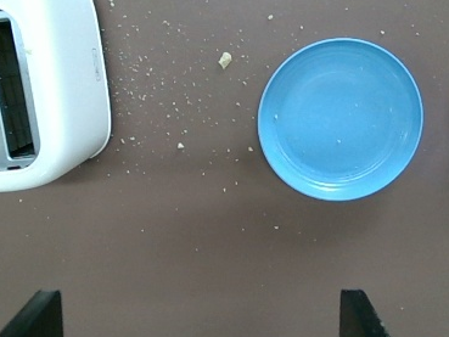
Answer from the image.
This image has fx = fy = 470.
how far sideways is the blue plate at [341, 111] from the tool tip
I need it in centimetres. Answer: 14.2cm right, approximately.
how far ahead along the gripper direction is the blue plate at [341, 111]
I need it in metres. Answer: 0.419m more.
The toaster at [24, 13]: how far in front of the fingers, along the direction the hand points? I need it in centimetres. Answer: 26.5cm forward.
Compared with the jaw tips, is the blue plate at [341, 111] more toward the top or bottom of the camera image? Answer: The blue plate at [341, 111] is closer to the top edge than the jaw tips.
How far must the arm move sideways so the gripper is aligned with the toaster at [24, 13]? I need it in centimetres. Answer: My estimate is 17.5cm left.
